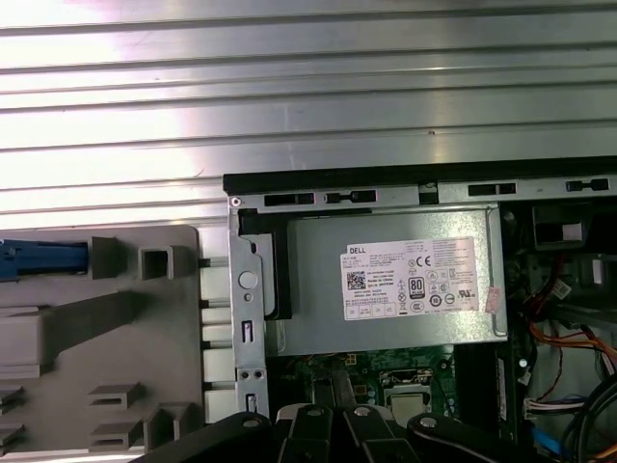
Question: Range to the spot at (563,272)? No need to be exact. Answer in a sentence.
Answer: From the viewpoint of this photo, the spot at (563,272) is 36 centimeters away.

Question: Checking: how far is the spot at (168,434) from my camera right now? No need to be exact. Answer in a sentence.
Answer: From where the picture was taken, the spot at (168,434) is about 34 centimeters away.

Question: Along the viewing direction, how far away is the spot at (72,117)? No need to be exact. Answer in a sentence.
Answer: The camera is separated from the spot at (72,117) by 37 centimeters.

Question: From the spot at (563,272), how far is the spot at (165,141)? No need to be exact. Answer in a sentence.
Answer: In the real scene, the spot at (563,272) and the spot at (165,141) are separated by 41 centimeters, point to point.

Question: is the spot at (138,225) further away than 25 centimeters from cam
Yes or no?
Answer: Yes

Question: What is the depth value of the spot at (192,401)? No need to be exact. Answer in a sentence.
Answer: From where the picture was taken, the spot at (192,401) is about 36 centimeters away.

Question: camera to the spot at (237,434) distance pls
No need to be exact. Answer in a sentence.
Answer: Along the camera's viewing axis, the spot at (237,434) is 10 centimeters out.

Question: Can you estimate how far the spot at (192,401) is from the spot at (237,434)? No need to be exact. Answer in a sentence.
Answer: The spot at (237,434) and the spot at (192,401) are 30 centimeters apart.

